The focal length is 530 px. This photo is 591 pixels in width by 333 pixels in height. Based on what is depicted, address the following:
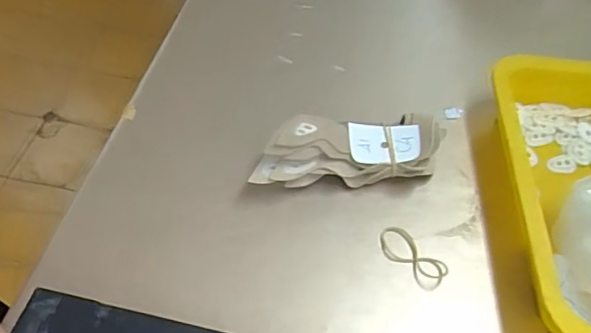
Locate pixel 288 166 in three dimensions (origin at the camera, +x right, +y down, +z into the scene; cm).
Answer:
(-0.5, 0.0, 38.1)

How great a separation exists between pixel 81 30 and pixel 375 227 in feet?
4.812

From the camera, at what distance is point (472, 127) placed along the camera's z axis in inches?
17.69

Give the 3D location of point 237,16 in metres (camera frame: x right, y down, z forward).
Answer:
(-0.058, -0.150, 0.526)

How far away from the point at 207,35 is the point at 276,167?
0.197 m

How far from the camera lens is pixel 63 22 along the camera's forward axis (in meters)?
1.604

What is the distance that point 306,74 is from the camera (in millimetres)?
488

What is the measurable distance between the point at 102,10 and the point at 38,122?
45.6cm

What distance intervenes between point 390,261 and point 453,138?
132mm

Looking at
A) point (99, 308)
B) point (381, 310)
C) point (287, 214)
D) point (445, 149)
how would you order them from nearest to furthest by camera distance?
point (99, 308)
point (381, 310)
point (287, 214)
point (445, 149)

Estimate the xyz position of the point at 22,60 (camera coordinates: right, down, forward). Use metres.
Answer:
(-0.790, -0.306, 1.525)

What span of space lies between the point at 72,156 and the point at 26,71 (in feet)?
1.230

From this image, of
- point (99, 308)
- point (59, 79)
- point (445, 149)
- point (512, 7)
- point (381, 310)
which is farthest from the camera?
point (59, 79)

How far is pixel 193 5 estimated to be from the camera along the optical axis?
1.748 ft

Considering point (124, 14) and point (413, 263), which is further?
point (124, 14)

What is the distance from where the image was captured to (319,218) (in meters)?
0.383

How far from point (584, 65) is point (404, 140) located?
0.173m

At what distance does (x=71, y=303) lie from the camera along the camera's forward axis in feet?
1.015

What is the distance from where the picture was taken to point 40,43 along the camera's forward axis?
1.554 metres

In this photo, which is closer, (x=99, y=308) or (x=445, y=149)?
(x=99, y=308)

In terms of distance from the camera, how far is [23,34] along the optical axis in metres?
1.579

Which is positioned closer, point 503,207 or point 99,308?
point 99,308

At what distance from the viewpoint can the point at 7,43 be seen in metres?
1.556
